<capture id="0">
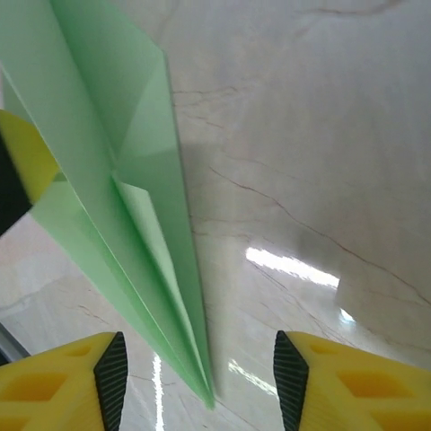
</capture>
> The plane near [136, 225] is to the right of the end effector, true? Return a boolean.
false
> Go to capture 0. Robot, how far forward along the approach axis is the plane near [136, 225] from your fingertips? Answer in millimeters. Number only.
63
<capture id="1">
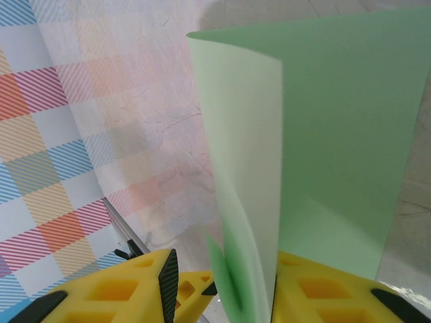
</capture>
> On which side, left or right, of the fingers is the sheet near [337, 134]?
right
